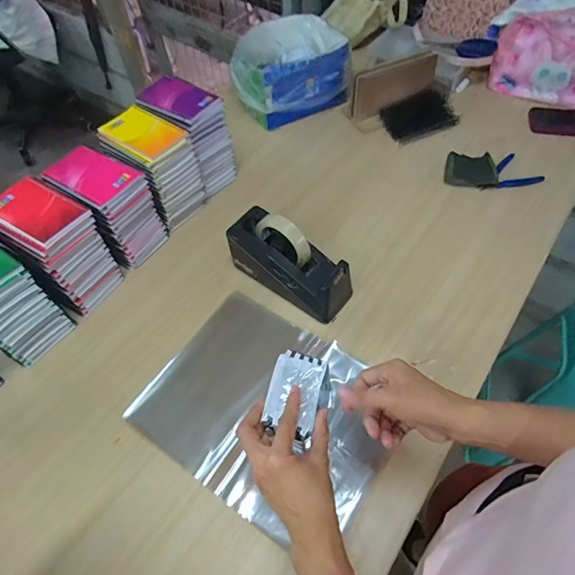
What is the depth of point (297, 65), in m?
0.876
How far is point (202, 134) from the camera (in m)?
0.729
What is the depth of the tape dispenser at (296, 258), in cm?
64.8
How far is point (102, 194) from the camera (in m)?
0.644
